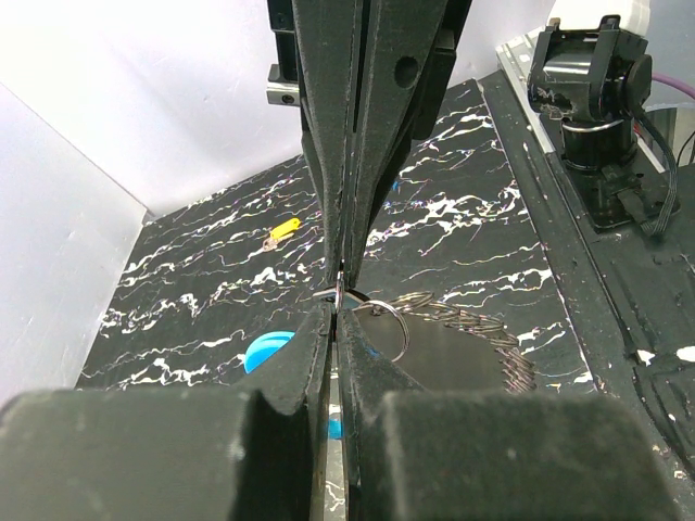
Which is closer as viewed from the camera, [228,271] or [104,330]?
[228,271]

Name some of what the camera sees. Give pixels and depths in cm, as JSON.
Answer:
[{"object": "yellow-headed key", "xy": [280, 230], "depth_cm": 64.4}]

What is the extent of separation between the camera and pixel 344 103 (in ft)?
0.466

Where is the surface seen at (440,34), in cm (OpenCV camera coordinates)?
(3.7, -8.5, 15.6)

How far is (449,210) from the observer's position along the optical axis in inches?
20.11

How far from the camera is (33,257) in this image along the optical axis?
2.222 feet

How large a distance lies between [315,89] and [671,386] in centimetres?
33.8

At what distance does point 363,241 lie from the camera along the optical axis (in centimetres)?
16.0

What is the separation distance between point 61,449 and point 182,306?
26.16 inches

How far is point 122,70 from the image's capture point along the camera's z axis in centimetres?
67.4

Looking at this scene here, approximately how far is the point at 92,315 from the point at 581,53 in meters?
0.793

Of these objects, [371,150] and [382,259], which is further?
[382,259]

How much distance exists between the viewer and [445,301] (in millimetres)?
440

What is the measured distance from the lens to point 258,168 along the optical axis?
0.796 m

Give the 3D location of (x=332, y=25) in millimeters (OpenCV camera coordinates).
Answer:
(-2, -74, 131)

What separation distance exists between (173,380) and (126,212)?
462 millimetres

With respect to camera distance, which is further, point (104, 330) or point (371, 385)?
point (104, 330)

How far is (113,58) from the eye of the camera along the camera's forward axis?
65.8cm
